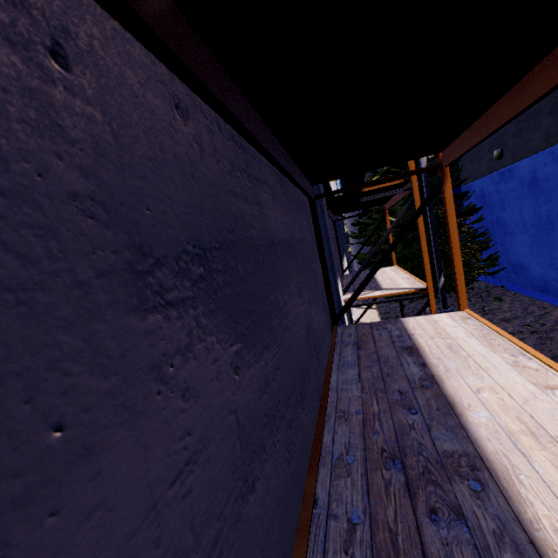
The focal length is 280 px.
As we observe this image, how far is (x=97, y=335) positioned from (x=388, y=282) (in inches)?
280

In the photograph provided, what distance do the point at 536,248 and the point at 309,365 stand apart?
12.4 meters

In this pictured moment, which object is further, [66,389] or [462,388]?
[462,388]

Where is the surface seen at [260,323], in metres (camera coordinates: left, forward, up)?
(0.10, 1.52, -0.24)

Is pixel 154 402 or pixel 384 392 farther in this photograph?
pixel 384 392

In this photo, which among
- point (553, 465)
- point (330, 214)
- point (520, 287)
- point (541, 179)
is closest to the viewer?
point (553, 465)

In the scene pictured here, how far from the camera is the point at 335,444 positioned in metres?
1.85

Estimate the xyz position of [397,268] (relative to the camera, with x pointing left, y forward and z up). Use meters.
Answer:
(-3.90, 9.20, 0.36)

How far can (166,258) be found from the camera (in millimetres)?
852

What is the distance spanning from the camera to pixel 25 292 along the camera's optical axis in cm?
48

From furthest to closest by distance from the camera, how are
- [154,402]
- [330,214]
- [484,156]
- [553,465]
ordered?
[484,156], [330,214], [553,465], [154,402]

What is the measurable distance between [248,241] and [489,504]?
5.60ft

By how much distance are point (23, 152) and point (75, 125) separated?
159 millimetres

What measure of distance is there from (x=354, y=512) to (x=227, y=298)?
1226 mm

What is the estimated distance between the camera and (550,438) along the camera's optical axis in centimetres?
156

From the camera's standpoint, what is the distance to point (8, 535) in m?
0.40

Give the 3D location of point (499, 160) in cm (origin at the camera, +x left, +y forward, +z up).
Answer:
(-936, 1186, 502)

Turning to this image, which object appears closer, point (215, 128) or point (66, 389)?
point (66, 389)

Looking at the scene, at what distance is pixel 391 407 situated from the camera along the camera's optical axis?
2.11 meters

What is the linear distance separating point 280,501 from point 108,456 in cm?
114

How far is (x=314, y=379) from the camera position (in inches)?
104

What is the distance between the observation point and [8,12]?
0.53m

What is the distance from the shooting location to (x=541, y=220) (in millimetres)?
9891
